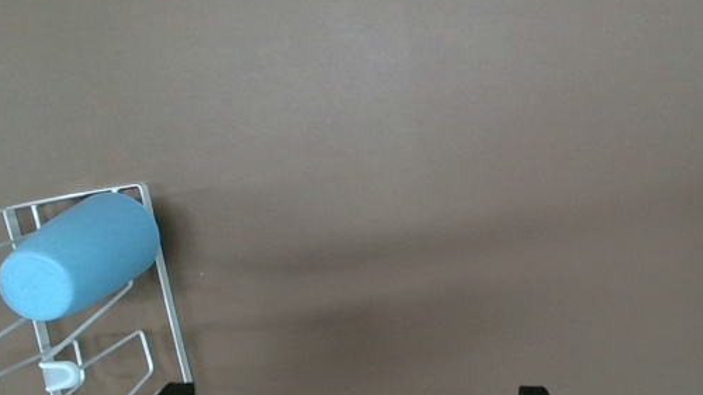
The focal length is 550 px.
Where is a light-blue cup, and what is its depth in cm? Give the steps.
Position in the image: (97, 245)
Endpoints: (6, 301), (151, 215)
Size in the image = √((151 − 6)² + (301 − 215)²) = 169 px
Actual size ≈ 12.4 cm
Depth = focal length × actual size / size in the image = 550 × 12.4 / 169 = 40.4 cm
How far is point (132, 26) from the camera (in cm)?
49.9
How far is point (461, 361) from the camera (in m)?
0.546
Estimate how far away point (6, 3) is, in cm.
49.4
